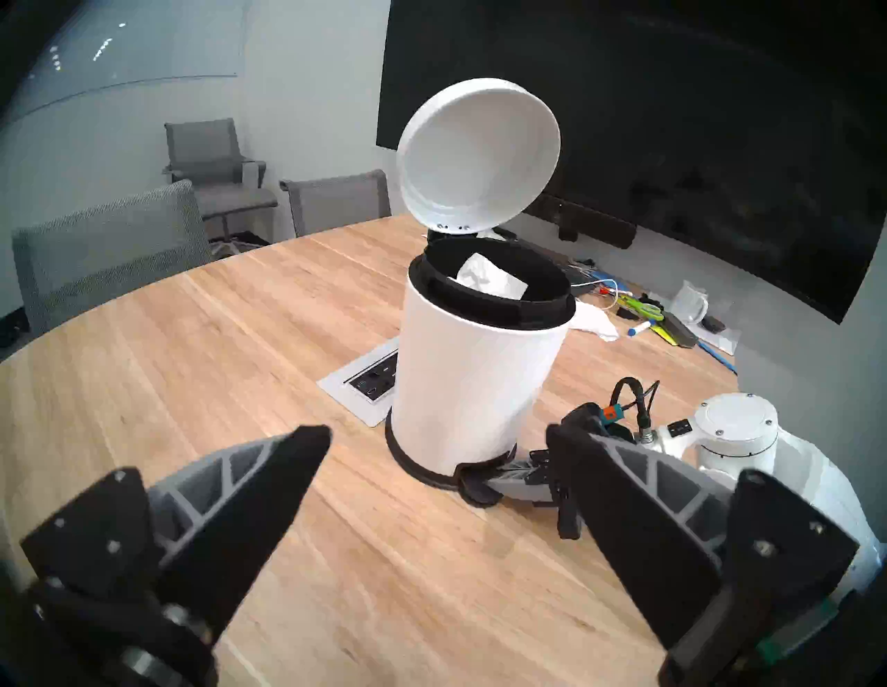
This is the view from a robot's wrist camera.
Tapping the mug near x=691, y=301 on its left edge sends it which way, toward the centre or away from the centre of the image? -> Away from the centre.
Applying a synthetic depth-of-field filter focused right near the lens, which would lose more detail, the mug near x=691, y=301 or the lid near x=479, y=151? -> The mug.
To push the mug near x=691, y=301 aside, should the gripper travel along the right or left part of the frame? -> Right.
